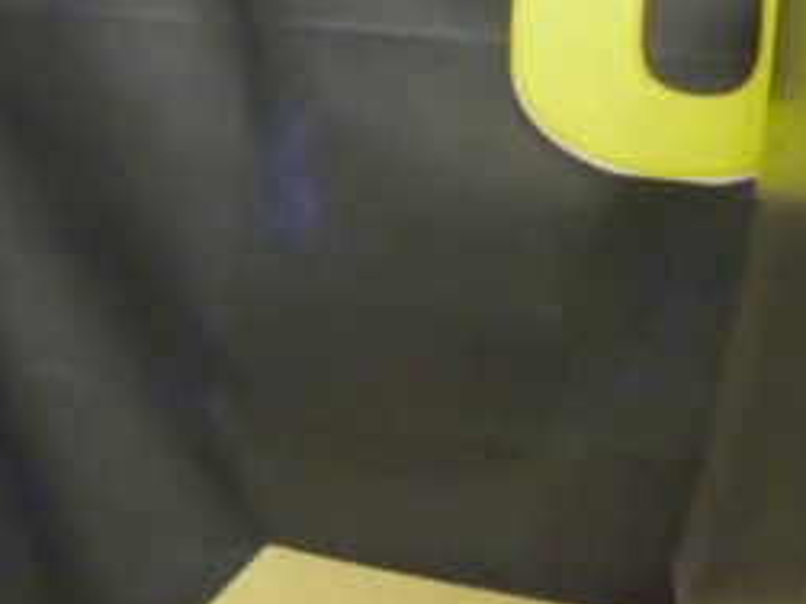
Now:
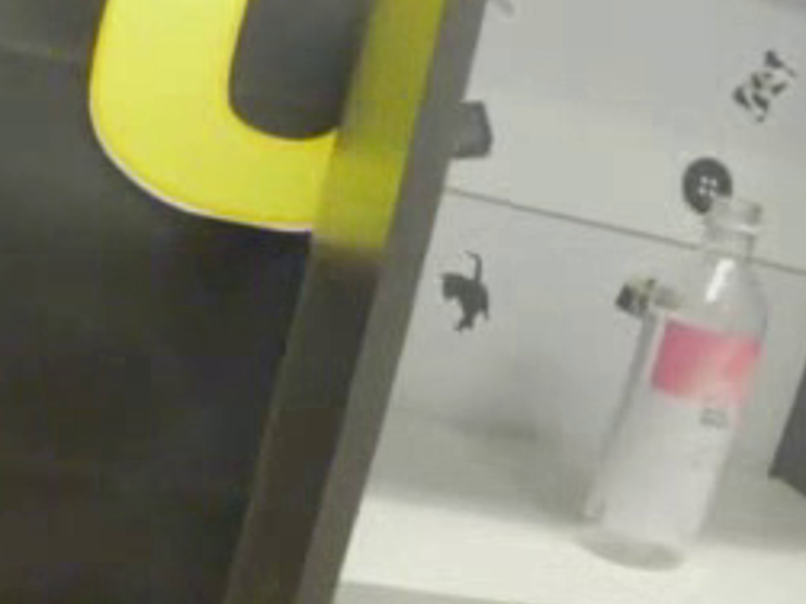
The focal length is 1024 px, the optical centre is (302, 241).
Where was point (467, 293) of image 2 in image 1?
out of view
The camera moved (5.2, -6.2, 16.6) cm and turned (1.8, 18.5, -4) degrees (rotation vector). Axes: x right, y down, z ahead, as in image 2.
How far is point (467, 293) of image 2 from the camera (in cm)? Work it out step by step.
Match in image 1: out of view, so can't triangulate
Estimated depth ≈ 68.8 cm
